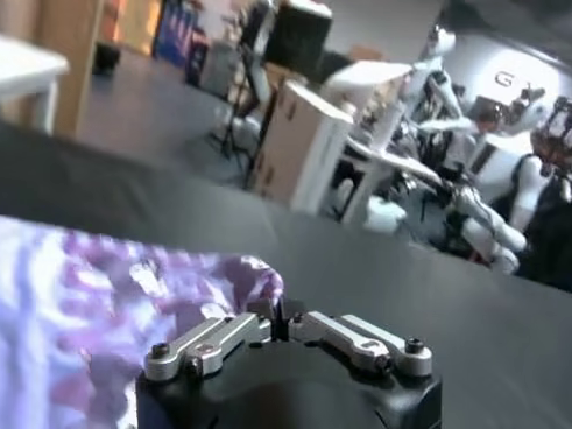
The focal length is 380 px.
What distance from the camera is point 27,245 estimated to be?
29.0 centimetres

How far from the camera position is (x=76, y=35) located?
181.1 cm

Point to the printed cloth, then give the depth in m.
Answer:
(120, 292), 0.282 m

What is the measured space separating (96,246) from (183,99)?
517.3 centimetres

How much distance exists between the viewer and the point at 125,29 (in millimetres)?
6339

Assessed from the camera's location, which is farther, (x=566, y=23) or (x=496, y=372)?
(x=566, y=23)

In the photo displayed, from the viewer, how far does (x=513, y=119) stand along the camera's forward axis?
1978mm

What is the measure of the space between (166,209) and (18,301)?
227 millimetres

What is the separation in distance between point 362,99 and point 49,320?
239.5 centimetres

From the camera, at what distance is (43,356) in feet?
0.782

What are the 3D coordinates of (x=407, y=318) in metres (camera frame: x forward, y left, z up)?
(0.455, -0.140, -0.121)

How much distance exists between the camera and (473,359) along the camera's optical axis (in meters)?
0.432

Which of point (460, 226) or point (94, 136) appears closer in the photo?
point (460, 226)

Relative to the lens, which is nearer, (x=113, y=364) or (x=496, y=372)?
(x=113, y=364)

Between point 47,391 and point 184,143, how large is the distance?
3.477 meters

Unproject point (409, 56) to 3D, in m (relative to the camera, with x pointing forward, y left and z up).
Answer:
(6.788, -2.136, 2.745)

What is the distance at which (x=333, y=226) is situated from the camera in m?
0.620

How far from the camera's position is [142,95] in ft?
14.909
